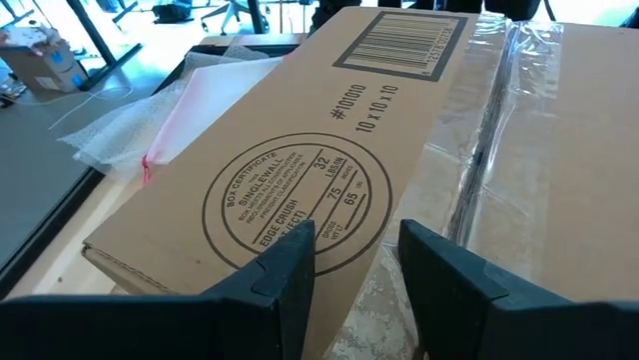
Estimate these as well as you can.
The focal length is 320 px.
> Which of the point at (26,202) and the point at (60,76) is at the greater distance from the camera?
The point at (60,76)
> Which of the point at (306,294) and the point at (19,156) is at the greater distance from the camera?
The point at (19,156)
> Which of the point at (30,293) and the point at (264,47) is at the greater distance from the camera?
The point at (264,47)
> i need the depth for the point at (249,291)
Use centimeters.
6.1 cm
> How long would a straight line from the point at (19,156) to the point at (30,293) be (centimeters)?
219.2 cm
